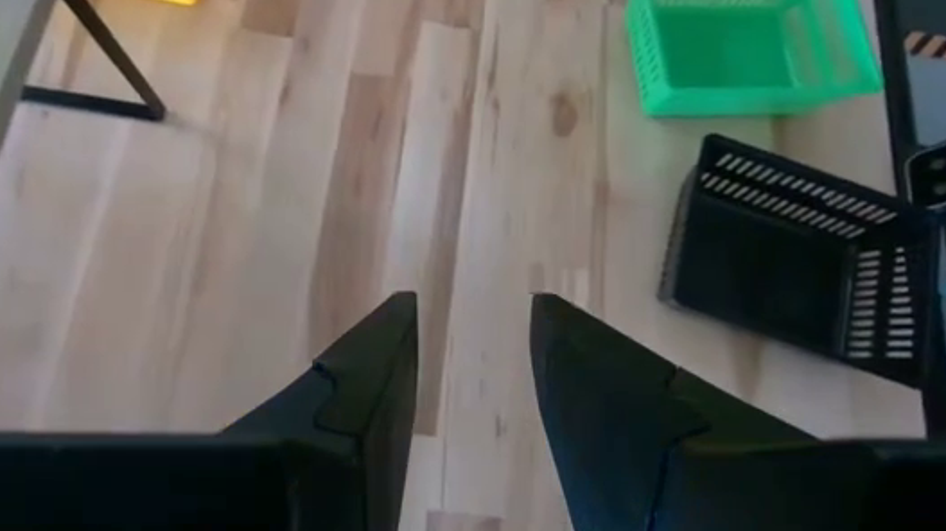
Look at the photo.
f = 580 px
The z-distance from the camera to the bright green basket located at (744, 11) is 455 millimetres.
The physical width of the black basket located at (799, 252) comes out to 108 millimetres.
